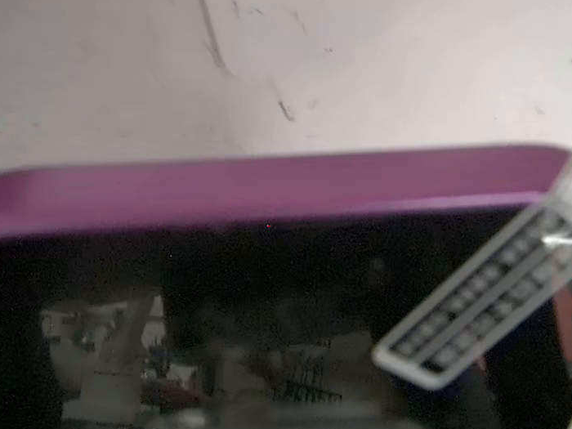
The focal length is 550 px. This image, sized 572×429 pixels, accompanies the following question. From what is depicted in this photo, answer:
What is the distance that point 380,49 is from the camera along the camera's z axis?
0.668 ft

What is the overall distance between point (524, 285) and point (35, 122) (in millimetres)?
162

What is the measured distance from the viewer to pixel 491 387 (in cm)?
6.8

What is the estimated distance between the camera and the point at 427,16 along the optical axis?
208 mm

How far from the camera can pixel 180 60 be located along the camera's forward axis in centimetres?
18.6

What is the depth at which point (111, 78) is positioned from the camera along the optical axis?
180 mm

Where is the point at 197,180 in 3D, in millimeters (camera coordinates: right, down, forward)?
(-8, -3, 50)

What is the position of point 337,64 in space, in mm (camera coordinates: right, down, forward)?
(19, -52, 200)

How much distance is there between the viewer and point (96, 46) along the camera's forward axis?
178 mm

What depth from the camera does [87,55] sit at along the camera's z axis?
0.583ft

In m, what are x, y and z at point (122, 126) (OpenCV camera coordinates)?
(-0.055, -0.028, 0.183)

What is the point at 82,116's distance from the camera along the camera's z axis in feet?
0.59

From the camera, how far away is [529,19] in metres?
0.22
